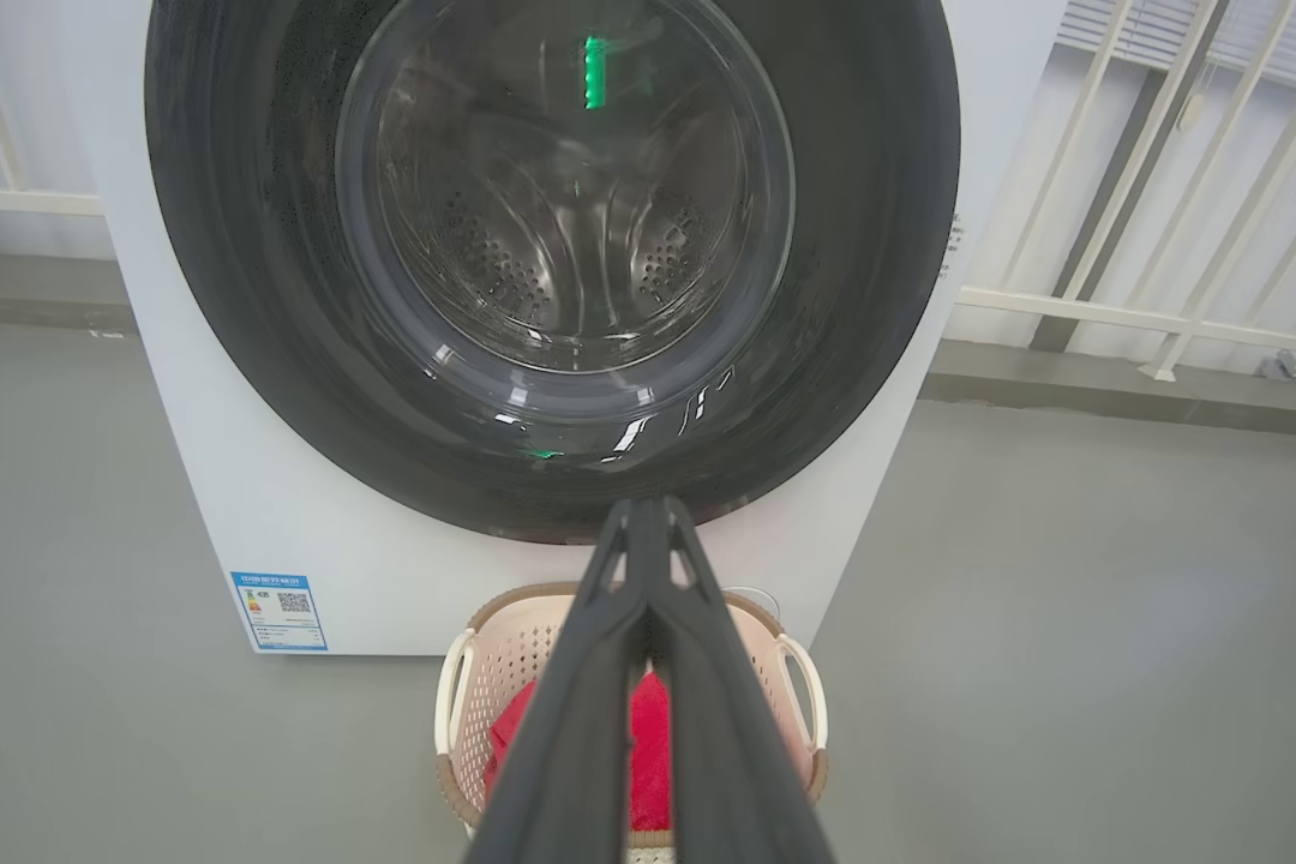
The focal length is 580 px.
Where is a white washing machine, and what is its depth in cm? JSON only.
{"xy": [532, 235], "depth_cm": 43.1}
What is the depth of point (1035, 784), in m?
0.553
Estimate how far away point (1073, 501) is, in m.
1.031
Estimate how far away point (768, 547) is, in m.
0.541
